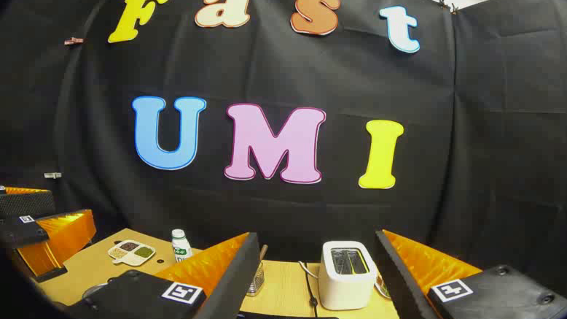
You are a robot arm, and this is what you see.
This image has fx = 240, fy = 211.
Taking 600 millimeters as the threshold, is the spot at pixel column 256, row 89 beyond it from the camera? Reply YES or NO.
YES

Which one is more distant from the lens: the spot at pixel column 361, row 174 or the spot at pixel column 317, row 272?
the spot at pixel column 361, row 174

Under 370 millimeters from the camera, the spot at pixel column 201, row 146? Reply YES or NO.
NO

At what distance from the camera does the spot at pixel column 337, row 47 appear?
880 millimeters

what is distance of the spot at pixel column 490, row 144 to the camera
715 millimeters

What depth would a depth sensor at the camera report for the spot at pixel column 315, row 60?
884 millimeters

Report the point-to-point distance between the spot at pixel column 361, row 174 and the spot at pixel column 490, row 144.
604 millimeters

